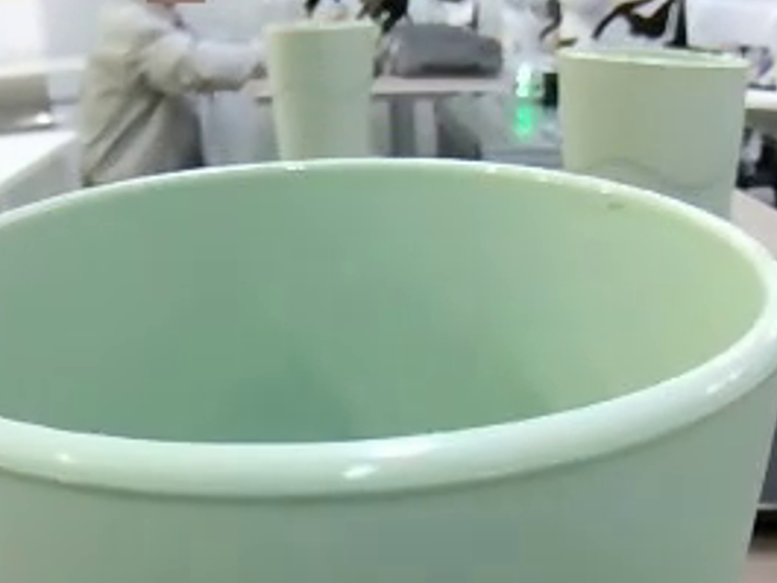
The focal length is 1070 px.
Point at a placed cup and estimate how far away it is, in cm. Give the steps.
Location: (321, 60)
Opposite edges: (274, 90), (370, 90)
Apparent span = 370 − 274 = 96 px
Actual span ≈ 7.4 cm
Distance from the camera = focal length × actual span / apparent span = 1070 × 7.4 / 96 = 82.5 cm
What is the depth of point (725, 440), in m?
0.07
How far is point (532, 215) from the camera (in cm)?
11.2
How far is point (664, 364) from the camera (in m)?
0.10
